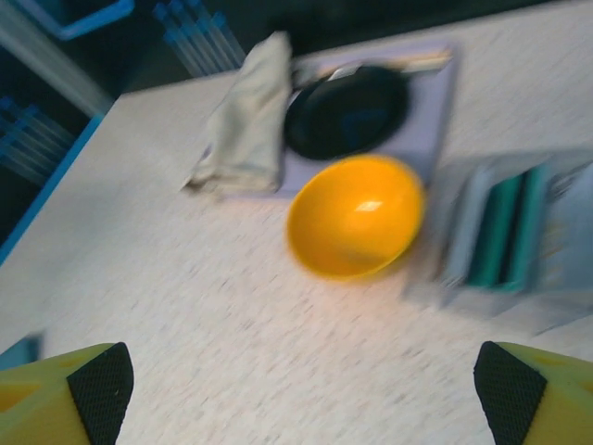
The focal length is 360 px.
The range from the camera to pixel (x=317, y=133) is 41cm.
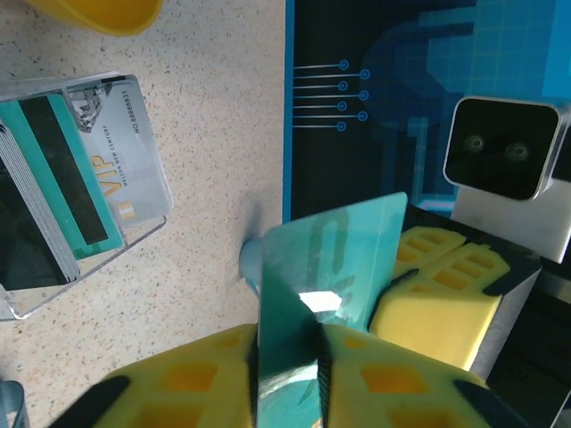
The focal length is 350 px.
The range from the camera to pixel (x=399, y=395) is 6cm.
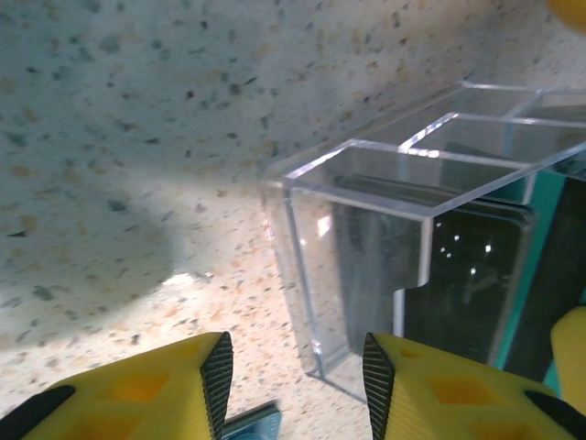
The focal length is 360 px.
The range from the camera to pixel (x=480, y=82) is 15cm.
